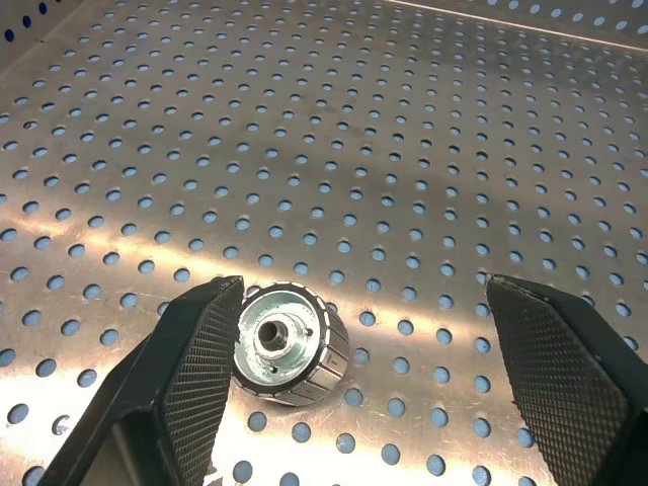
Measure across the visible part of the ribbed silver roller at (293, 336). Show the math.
Real size: about 4.0 cm
Endpoints: (278, 401), (306, 288)
Size in the image = sqrt((306 - 278)^2 + (401 - 288)^2) = 116 px
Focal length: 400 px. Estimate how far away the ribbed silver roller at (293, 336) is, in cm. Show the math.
Depth = focal length * real size / size in the image = 400 * 4.0 / 116 = 13.8 cm
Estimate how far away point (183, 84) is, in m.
0.246
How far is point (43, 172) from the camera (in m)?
0.200
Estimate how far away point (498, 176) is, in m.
0.224
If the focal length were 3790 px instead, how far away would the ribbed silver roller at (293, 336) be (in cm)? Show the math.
Depth = focal length * real size / size in the image = 3790 * 4.0 / 116 = 130.7 cm
